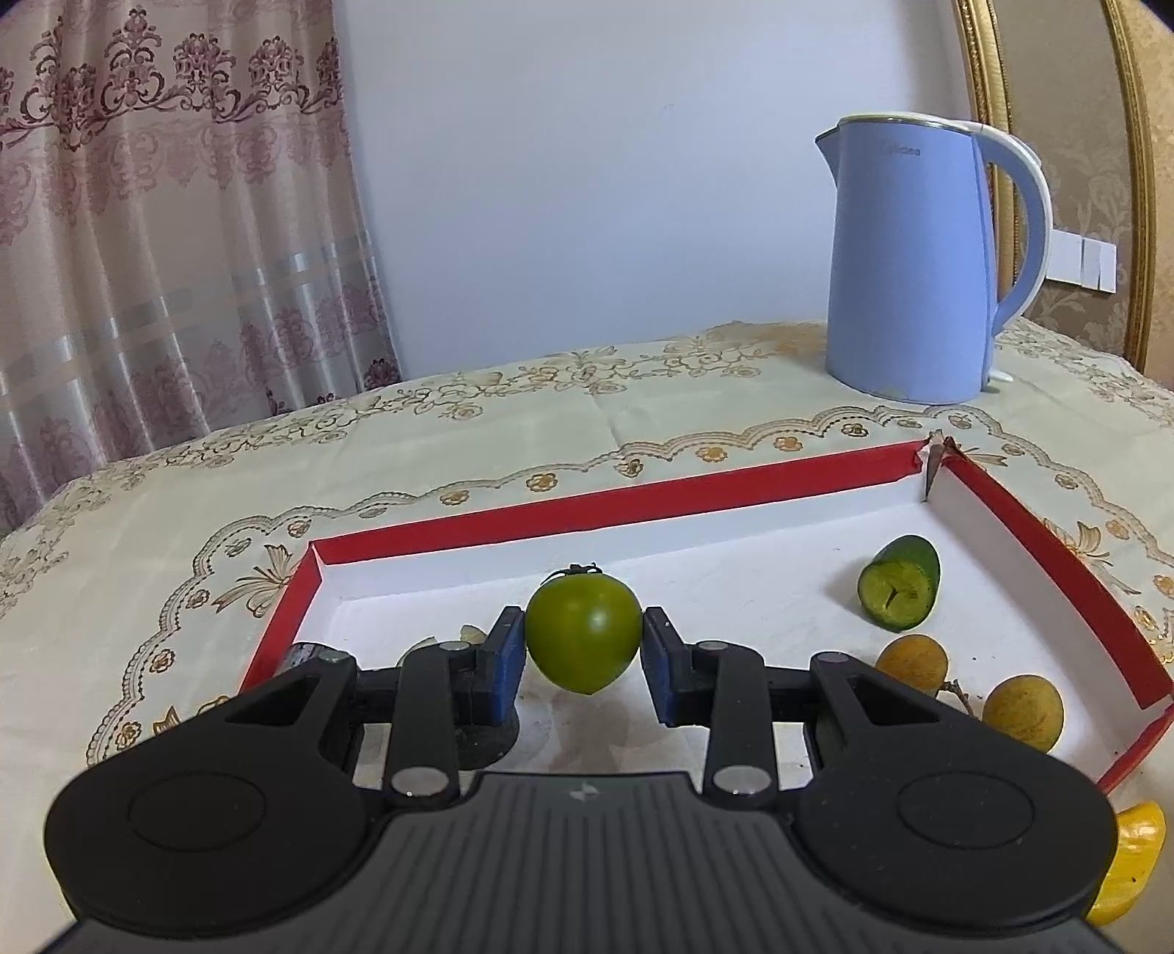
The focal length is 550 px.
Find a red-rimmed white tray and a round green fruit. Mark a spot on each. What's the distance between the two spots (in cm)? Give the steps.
Red-rimmed white tray: at (756, 558), depth ≈ 23.5 cm
Round green fruit: at (585, 624), depth ≈ 12.9 cm
Offset in the image plane ≈ 7.6 cm
Depth offset = 23.5 - 12.9 = 10.6 cm
Distance = √(offset in the image plane² + depth offset²) = √(7.6² + 10.6²) = 13.0 cm
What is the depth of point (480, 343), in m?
1.16
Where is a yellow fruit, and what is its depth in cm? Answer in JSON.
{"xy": [1025, 707], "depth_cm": 11.6}
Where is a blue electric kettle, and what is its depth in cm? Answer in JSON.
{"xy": [915, 312], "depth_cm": 34.4}
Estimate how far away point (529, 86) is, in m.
0.84
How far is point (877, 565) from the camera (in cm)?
18.5
